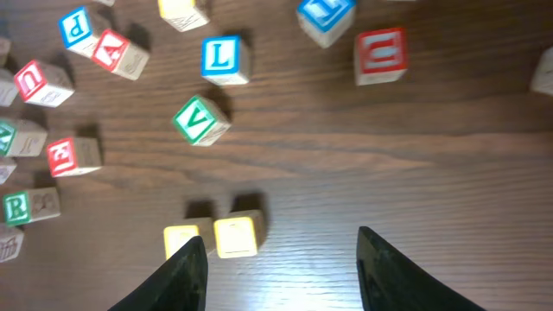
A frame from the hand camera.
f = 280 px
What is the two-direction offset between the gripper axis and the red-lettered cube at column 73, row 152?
left 18.1 cm and down 3.2 cm
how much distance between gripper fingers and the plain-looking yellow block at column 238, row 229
about 12.3 cm
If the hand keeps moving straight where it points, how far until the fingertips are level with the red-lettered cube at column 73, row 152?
about 15.6 cm
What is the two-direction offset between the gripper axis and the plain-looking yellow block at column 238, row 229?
left 2.7 cm and down 7.0 cm
